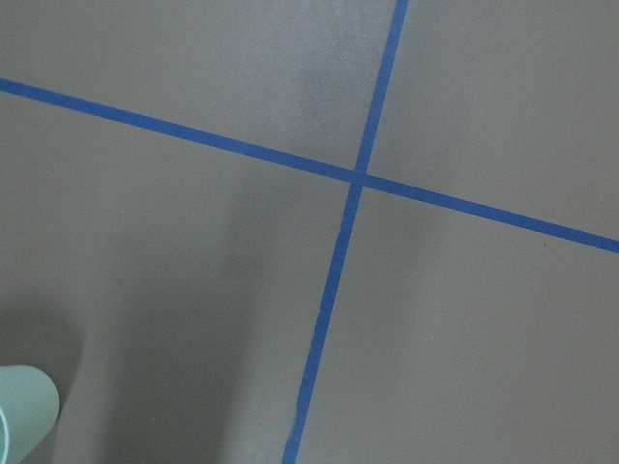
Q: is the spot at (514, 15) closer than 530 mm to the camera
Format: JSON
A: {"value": true}
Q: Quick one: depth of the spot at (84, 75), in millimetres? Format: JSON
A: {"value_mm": 351}
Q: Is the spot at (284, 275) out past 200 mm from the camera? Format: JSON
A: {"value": true}
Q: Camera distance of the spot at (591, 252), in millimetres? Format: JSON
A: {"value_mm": 364}
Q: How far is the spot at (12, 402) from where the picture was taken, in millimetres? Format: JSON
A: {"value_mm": 254}
